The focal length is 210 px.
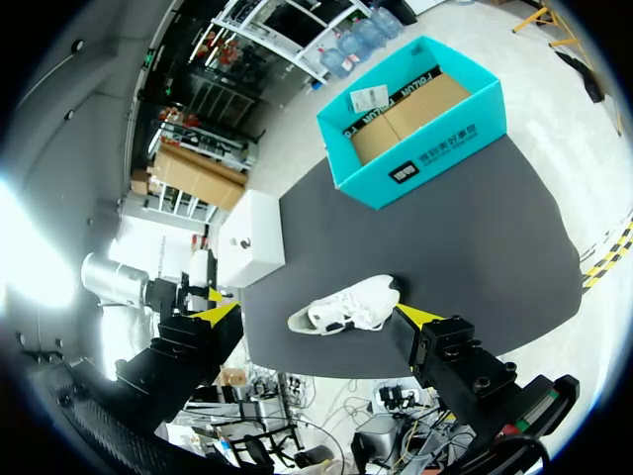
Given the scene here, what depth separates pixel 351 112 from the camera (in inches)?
21.09

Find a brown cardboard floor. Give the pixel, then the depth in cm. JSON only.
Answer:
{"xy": [411, 115], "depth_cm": 46.7}

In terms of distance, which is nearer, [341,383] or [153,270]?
[341,383]

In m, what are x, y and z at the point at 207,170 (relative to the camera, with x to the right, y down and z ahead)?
(-1.904, -1.076, 3.137)

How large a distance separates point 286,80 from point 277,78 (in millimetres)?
158

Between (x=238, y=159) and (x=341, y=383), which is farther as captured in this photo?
(x=238, y=159)

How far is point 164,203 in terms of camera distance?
432.5 centimetres

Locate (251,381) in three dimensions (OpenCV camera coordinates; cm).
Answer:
(-79.9, 178.7, 197.4)

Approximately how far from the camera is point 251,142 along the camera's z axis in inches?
138.14

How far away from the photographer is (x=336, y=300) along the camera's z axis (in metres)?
0.451

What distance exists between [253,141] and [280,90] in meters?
1.086

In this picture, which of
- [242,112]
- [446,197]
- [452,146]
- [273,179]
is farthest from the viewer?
[242,112]

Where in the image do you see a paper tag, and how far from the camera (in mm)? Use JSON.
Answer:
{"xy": [368, 96], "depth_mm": 485}

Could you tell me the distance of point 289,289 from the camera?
2.363 feet

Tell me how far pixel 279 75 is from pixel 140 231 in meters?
4.415

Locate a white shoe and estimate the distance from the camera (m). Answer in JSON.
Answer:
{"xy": [347, 310], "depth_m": 0.427}

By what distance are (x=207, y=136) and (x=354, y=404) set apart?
13.499 ft

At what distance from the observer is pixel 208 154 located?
308.6cm

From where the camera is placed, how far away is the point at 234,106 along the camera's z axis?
149.60 inches

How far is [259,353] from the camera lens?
793 millimetres
